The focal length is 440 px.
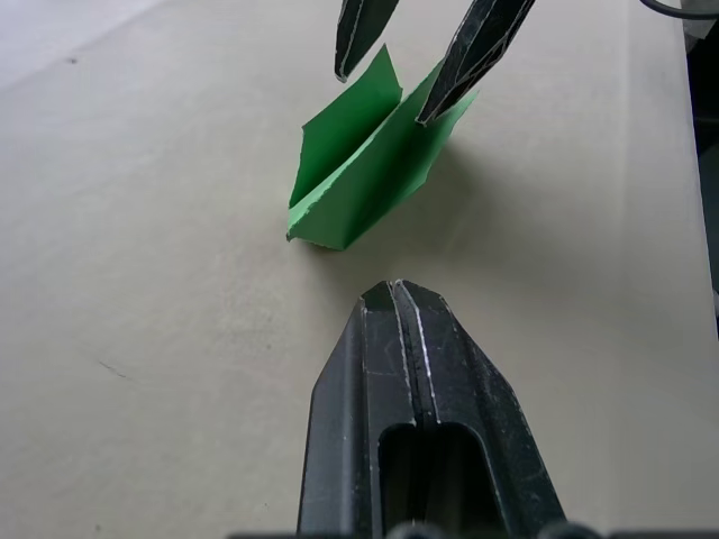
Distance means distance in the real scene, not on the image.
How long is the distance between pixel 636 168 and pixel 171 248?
0.245 meters

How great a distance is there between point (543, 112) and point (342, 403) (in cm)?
25.2

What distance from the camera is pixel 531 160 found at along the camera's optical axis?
23.1 cm

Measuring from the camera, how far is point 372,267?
17.1 cm

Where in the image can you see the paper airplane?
(365, 168)

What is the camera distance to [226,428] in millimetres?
130

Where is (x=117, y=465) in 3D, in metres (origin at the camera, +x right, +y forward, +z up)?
(-0.065, 0.119, -0.054)

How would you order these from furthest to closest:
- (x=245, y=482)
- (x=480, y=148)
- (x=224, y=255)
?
(x=480, y=148) > (x=224, y=255) > (x=245, y=482)

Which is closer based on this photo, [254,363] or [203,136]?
[254,363]

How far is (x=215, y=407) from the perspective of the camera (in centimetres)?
13.3

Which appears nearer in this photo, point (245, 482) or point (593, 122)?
point (245, 482)

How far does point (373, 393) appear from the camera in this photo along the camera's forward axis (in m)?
0.062

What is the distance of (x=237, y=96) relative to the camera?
0.216 meters

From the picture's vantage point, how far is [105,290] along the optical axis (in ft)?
0.489

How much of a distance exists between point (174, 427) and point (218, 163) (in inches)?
4.38

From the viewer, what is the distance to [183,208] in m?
0.175

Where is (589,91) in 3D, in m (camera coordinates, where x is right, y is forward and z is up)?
(0.149, 0.284, 0.114)
